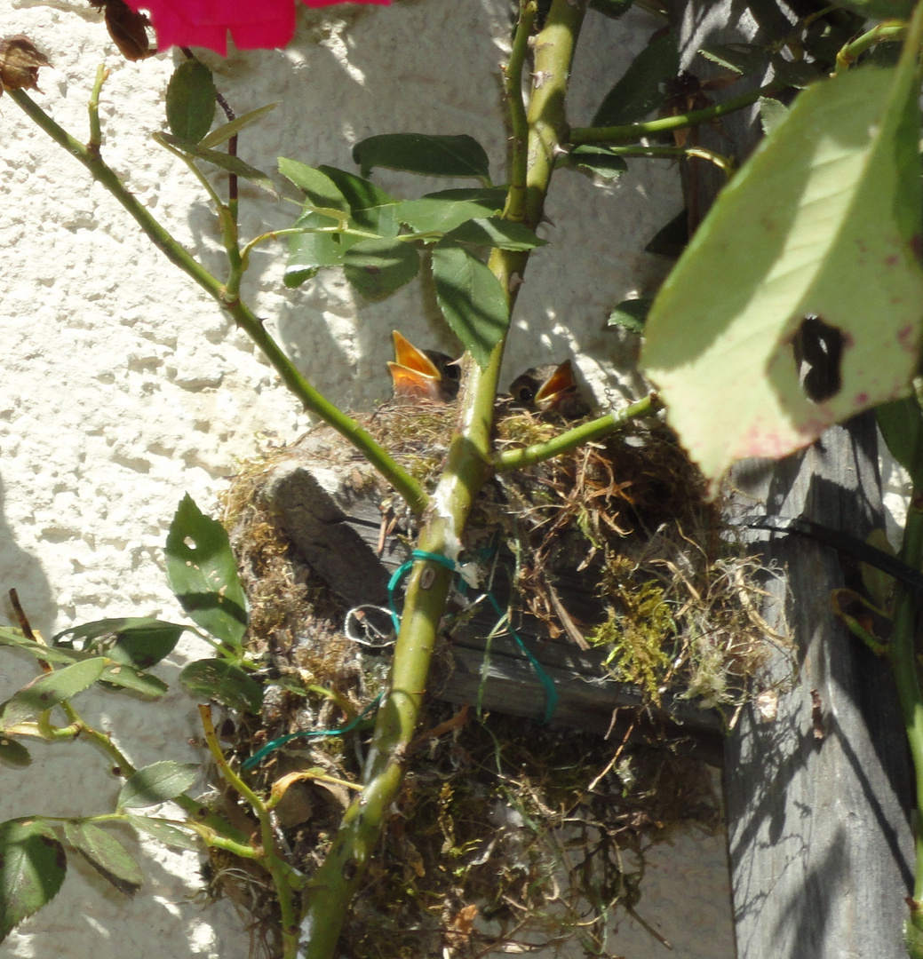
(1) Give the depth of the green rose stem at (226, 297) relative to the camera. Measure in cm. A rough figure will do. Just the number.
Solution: 39
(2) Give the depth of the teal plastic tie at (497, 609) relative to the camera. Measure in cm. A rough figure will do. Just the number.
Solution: 46
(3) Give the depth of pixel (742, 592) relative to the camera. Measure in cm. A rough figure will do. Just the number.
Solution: 49
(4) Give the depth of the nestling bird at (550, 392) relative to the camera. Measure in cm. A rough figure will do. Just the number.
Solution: 53
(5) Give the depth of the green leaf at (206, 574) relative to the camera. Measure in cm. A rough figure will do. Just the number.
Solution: 44
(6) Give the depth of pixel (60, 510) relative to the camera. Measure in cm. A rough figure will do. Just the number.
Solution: 52
